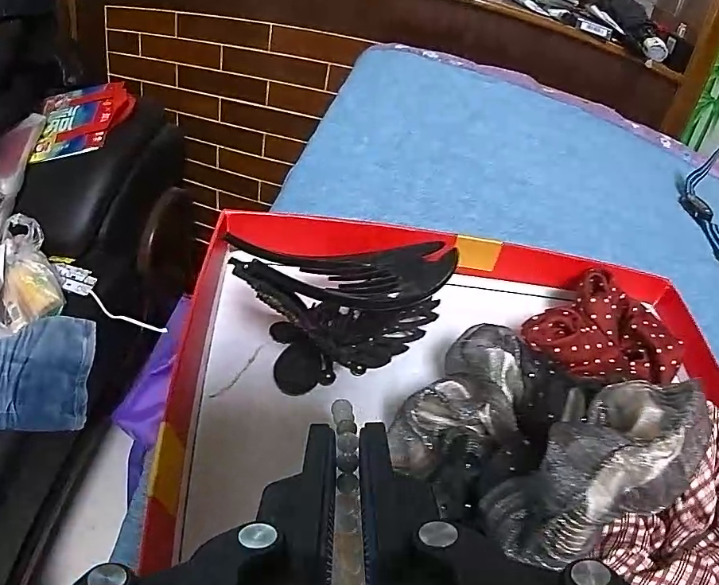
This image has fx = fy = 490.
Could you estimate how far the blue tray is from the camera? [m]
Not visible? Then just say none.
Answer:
none
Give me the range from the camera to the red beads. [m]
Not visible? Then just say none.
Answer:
none
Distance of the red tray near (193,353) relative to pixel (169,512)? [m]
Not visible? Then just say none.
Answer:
0.061
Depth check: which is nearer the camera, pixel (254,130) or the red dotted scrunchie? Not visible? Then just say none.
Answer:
red dotted scrunchie
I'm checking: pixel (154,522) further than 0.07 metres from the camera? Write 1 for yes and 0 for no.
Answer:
1
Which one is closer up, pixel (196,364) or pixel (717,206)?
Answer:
pixel (196,364)
